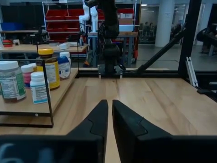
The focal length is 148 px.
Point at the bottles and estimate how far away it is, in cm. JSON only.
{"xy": [9, 80], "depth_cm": 39.5}
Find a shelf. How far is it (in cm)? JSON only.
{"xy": [20, 104], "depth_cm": 40.9}
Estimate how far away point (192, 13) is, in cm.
64.1
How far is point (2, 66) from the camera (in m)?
0.39
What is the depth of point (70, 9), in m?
4.40
